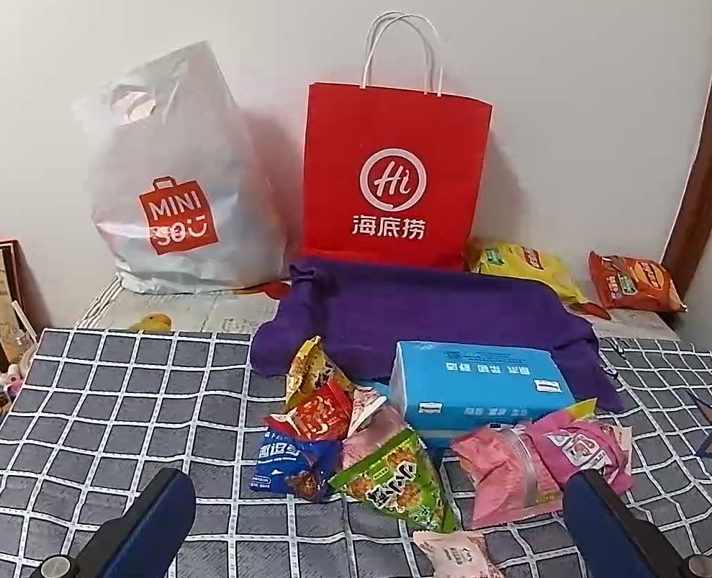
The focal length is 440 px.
How far does the table at pixel [115, 394] lie from the point of view of this shot? Tell me briefly.
Answer: That's 15.0 inches.
Report the depth value at the red foil packet at pixel [320, 412]. Tell me briefly.
Answer: The red foil packet at pixel [320, 412] sits about 13.8 inches away.
Find the distance between the dark blue packet at pixel [284, 466] and the camera. Tell me briefly.
Answer: 12.1 inches, roughly.
Tell me: the light blue rectangular box at pixel [479, 383] or the spot at [592, 198], which is nearer the camera? Tell me briefly.
Answer: The light blue rectangular box at pixel [479, 383] is nearer.
From this vantage point, how far off is the white plastic shopping bag at pixel [173, 185]? Tell me briefly.
Answer: Somewhere near 19.4 inches.
please estimate depth for the purple cloth at pixel [432, 307]
Tell me briefly.
Answer: Estimated at 22.5 inches.
